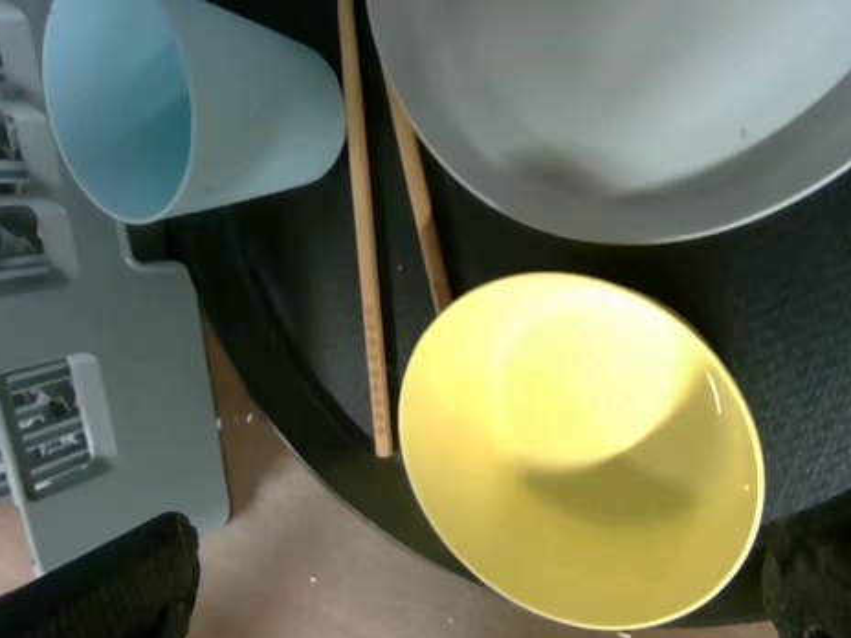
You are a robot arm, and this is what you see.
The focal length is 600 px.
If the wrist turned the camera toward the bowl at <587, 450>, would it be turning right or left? Right
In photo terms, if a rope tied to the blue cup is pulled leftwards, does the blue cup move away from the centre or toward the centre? Away from the centre
